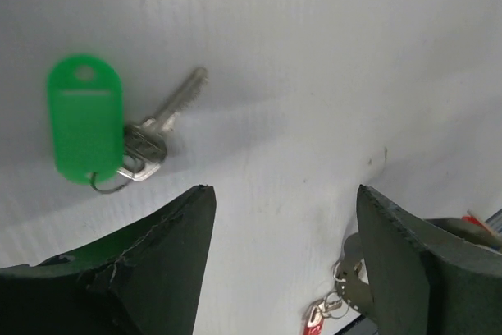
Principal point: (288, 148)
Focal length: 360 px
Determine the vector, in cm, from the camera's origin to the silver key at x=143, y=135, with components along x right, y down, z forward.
-5.7, -0.5, 14.1

